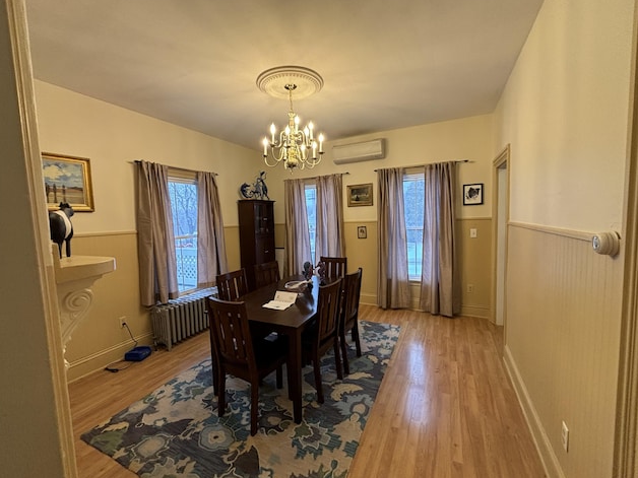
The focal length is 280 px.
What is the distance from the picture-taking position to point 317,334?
2.21 meters

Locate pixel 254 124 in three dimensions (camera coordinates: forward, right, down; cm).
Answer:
(370, -86, -152)

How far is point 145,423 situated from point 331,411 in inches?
53.5

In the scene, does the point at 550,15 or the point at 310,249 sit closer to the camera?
the point at 550,15

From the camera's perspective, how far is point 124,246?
308 cm

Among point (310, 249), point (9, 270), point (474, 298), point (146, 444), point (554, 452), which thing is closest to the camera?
point (9, 270)

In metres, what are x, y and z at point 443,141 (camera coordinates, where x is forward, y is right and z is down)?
(3.92, 1.73, -1.36)

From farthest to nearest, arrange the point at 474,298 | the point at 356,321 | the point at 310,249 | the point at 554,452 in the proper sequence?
the point at 310,249 > the point at 474,298 > the point at 356,321 > the point at 554,452

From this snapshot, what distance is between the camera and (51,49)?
2.02 meters

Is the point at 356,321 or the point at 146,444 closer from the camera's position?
the point at 146,444

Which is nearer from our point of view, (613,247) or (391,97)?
(613,247)

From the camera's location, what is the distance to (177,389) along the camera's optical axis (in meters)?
2.44

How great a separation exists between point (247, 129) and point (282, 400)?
3348mm

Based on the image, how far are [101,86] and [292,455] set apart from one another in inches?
135

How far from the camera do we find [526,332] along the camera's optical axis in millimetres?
2091

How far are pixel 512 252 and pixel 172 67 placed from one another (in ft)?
10.8

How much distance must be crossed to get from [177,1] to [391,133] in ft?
10.6

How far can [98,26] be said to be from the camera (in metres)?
1.81

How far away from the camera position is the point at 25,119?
17.4 inches

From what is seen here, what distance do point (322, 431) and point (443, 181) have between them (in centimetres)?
332

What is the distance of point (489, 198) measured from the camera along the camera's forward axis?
146 inches

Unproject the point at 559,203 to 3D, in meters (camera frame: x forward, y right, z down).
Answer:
(1.55, 1.32, -0.20)

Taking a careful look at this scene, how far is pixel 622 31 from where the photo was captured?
39.5 inches
